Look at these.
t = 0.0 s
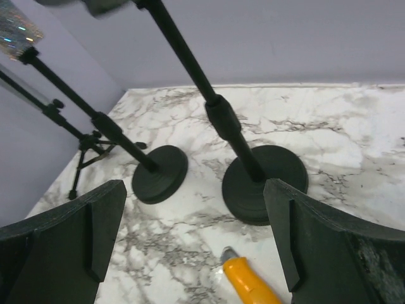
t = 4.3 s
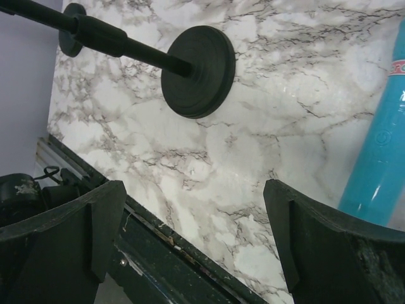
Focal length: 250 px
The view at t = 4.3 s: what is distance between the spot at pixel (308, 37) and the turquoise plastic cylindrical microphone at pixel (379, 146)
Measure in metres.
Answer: approximately 0.119 metres
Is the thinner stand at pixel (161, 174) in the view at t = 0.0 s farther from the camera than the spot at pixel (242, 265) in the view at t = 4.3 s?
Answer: yes
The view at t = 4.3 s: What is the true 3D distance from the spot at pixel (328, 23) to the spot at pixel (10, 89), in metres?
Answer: approximately 0.700 metres
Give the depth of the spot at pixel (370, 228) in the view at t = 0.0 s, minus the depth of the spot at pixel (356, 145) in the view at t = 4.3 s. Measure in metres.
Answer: -0.124 metres
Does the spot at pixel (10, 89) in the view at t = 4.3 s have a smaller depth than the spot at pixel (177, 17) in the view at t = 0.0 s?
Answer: no
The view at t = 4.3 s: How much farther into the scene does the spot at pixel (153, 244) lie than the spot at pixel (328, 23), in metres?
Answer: approximately 0.152 metres
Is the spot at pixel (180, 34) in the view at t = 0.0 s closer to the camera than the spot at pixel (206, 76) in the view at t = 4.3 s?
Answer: yes
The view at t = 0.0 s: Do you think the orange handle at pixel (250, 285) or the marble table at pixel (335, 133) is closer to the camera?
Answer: the orange handle
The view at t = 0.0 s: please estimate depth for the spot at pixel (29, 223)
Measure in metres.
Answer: approximately 0.084 metres
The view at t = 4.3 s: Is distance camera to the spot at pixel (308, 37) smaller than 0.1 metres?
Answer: no
